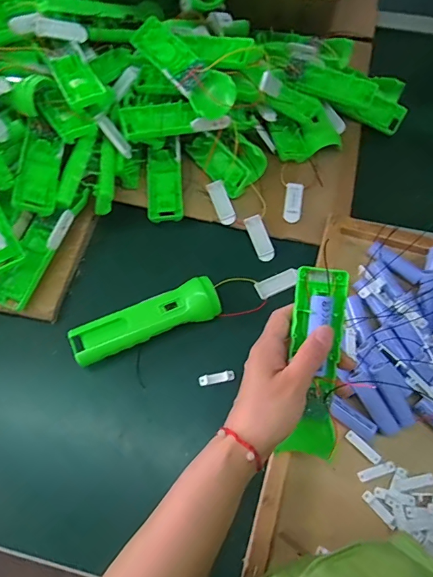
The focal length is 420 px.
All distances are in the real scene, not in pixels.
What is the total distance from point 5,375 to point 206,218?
30.3cm

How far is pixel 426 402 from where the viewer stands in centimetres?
42.7

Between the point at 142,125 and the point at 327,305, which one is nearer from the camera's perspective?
the point at 327,305

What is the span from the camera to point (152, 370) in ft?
1.667

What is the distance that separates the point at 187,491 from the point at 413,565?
16.3 centimetres

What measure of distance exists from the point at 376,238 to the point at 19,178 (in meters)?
0.422

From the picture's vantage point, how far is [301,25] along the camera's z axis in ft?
2.180

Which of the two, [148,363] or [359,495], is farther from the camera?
[148,363]

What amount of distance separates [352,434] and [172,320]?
21.9cm

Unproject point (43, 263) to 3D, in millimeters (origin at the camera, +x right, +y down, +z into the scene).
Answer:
(-196, -28, 476)

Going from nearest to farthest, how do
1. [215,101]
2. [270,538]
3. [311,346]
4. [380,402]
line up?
[311,346] < [270,538] < [380,402] < [215,101]

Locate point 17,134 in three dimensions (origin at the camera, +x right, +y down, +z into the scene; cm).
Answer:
(-23.3, -18.1, 49.3)

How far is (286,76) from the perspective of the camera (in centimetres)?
57.5

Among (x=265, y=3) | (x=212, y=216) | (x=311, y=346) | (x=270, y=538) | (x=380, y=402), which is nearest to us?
(x=311, y=346)

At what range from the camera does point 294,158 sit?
563 mm

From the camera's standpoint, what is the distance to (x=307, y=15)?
65.0 centimetres

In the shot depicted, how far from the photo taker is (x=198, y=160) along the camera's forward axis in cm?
55.4

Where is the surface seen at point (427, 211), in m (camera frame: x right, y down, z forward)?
(0.547, -0.200, 1.085)

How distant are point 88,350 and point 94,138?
248 millimetres

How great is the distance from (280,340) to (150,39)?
42.5cm

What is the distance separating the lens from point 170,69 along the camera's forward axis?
505 mm

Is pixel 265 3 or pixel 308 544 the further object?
pixel 265 3

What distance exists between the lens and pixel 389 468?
413 mm
